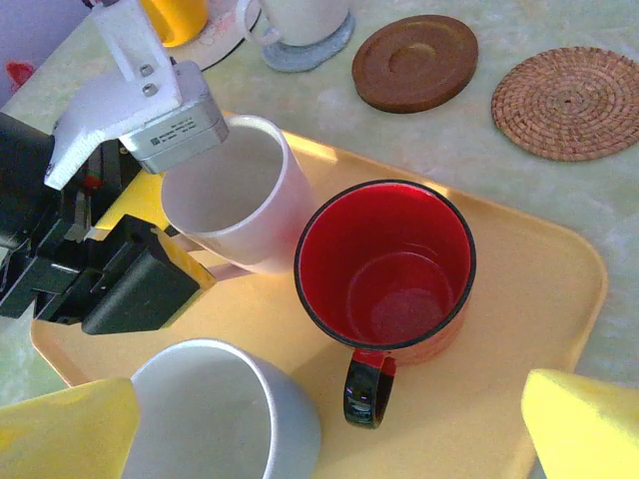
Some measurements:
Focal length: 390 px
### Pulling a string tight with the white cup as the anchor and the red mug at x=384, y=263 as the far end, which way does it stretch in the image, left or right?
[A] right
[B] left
A

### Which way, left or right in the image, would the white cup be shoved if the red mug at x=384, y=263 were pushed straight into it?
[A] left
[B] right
A

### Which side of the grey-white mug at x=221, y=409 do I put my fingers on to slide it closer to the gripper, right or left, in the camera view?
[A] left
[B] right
A

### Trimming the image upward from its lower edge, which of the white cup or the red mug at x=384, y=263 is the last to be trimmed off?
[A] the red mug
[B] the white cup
B

